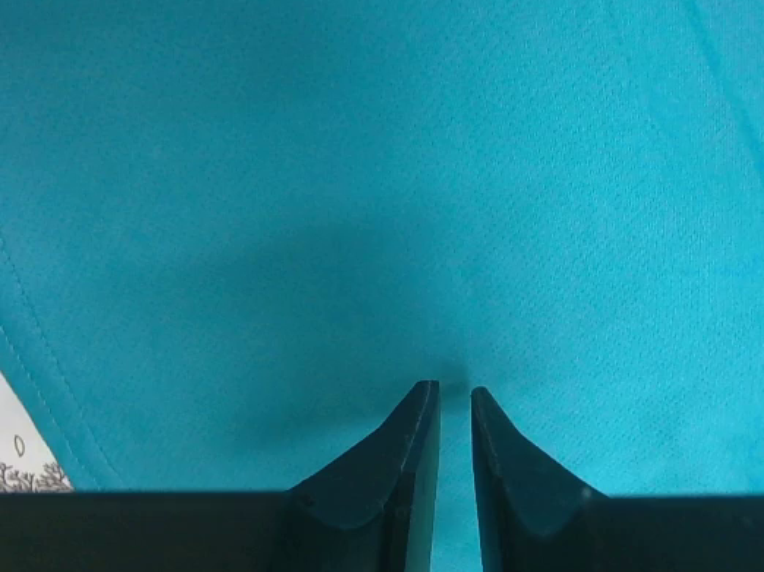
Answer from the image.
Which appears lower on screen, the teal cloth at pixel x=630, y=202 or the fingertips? the fingertips
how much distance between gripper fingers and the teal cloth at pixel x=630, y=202 6.5 cm
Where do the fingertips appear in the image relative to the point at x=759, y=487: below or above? above
